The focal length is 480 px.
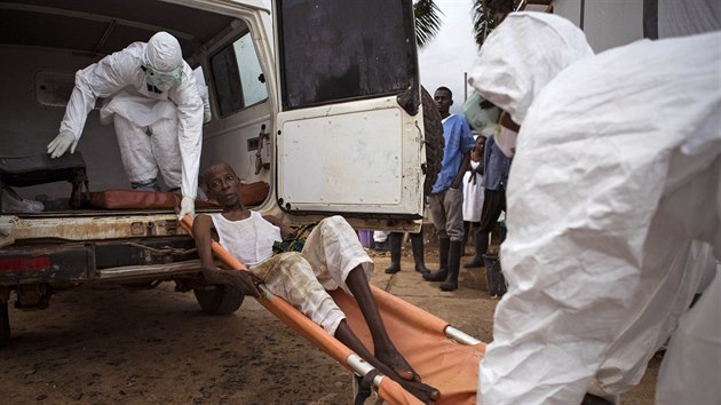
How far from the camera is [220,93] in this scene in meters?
4.46

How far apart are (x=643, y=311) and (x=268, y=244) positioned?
2.12 meters

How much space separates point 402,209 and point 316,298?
87 centimetres

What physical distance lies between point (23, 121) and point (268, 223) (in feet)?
12.6

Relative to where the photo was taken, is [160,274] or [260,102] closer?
[160,274]

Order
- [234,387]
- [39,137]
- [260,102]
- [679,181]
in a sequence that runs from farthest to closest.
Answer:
[39,137], [260,102], [234,387], [679,181]

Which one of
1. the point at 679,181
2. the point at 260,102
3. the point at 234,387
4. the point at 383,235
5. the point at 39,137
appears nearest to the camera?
the point at 679,181

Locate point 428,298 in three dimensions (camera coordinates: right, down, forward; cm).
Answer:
(62, 87, 439)

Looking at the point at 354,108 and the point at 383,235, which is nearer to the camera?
the point at 354,108

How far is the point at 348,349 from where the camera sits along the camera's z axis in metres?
1.85

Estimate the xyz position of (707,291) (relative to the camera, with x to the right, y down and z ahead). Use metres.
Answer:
(0.81, 0.21, 1.13)

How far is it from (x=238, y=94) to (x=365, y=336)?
2.66 meters

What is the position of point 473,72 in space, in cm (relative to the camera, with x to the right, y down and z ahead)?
(28, -33, 122)

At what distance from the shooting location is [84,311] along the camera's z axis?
13.8ft

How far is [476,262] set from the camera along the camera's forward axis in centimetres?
579

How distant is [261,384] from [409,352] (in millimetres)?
975

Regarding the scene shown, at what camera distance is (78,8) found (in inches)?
163

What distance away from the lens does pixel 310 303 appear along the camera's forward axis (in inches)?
84.7

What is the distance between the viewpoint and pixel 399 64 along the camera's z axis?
2.80m

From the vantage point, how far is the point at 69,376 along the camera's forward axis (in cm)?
278

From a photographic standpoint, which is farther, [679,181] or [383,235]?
[383,235]

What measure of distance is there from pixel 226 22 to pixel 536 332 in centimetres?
367

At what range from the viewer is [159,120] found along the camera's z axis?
3668mm
